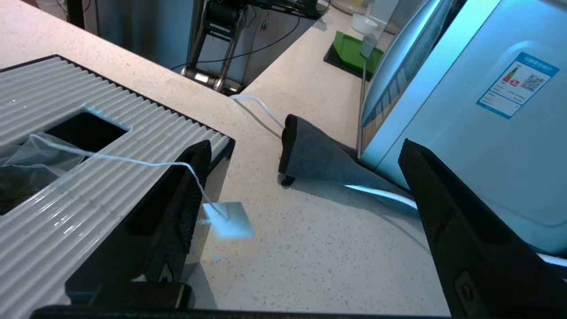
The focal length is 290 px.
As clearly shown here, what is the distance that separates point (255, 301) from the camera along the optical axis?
25.8cm

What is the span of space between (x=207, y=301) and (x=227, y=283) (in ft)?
0.076

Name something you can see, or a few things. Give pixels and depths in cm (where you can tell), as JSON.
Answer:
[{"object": "grey cloth", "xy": [314, 160], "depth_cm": 37.7}, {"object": "white tag", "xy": [228, 220]}, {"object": "tea bag", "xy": [18, 164], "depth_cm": 11.9}]

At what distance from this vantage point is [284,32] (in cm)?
135.5

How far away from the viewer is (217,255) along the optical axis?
0.281 meters

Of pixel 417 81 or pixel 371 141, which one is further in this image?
pixel 371 141

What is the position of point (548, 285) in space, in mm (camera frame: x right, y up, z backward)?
(61, -29, -65)

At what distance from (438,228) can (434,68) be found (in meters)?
0.316

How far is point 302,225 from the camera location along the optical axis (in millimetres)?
341

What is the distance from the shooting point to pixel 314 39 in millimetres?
915

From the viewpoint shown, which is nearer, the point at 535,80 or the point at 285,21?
the point at 535,80

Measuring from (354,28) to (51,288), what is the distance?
50.82 inches

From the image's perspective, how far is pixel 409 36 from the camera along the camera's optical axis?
41.6cm

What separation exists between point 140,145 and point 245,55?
4.550 ft

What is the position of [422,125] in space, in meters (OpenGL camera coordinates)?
(0.194, 0.048, -0.398)

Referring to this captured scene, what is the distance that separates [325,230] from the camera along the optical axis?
347 millimetres

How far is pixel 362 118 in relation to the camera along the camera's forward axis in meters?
0.504

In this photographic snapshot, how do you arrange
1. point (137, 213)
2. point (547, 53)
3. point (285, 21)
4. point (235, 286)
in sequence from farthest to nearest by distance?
point (285, 21) > point (547, 53) > point (235, 286) > point (137, 213)
